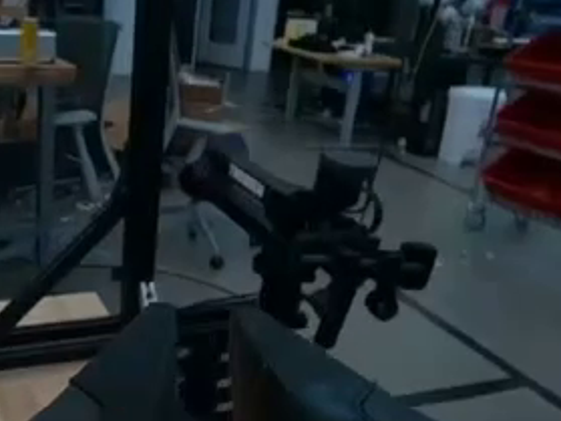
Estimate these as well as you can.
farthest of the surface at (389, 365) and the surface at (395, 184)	the surface at (395, 184)
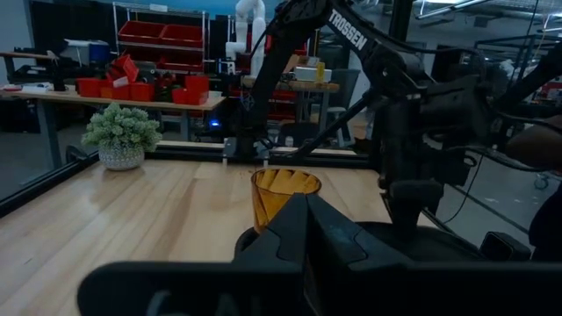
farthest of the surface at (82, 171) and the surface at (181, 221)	the surface at (82, 171)
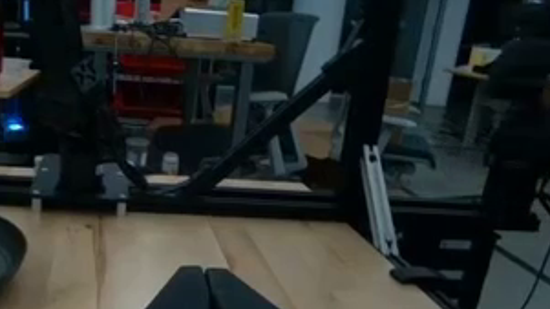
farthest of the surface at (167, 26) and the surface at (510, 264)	the surface at (510, 264)
